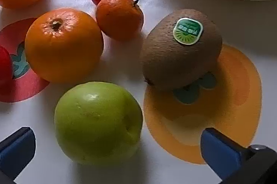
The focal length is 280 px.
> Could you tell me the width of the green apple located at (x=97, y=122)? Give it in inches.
The green apple located at (x=97, y=122): about 2.0 in.
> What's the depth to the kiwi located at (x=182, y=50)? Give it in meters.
I'd say 0.179 m.
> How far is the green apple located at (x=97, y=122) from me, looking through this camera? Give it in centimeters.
About 14.8 cm from the camera.
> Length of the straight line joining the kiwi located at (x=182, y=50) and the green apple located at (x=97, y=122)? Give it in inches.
About 2.9 in.
